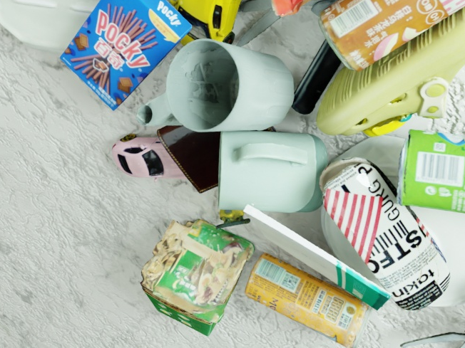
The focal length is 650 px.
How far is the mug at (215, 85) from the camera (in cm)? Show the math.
Edges: (144, 104), (283, 118)
Real size ≈ 13.5 cm
Size in the image = √((283 − 144)² + (118 − 104)²) = 140 px
Depth = focal length × real size ÷ size in the image = 650 × 13.5 ÷ 140 = 62.7 cm
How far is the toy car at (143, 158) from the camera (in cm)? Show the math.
Edges: (112, 146), (185, 177)
Real size ≈ 9.7 cm
Size in the image = √((185 − 112)² + (177 − 146)²) = 79 px
Depth = focal length × real size ÷ size in the image = 650 × 9.7 ÷ 79 = 79.8 cm
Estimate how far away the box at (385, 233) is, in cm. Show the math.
Edges: (327, 167), (440, 296)
Real size ≈ 16.4 cm
Size in the image = √((440 − 327)² + (296 − 167)²) = 171 px
Depth = focal length × real size ÷ size in the image = 650 × 16.4 ÷ 171 = 62.3 cm
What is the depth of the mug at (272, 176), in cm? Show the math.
Edges: (219, 163), (327, 163)
Real size ≈ 10.9 cm
Size in the image = 327 − 219 = 108 px
Depth = focal length × real size ÷ size in the image = 650 × 10.9 ÷ 108 = 65.6 cm
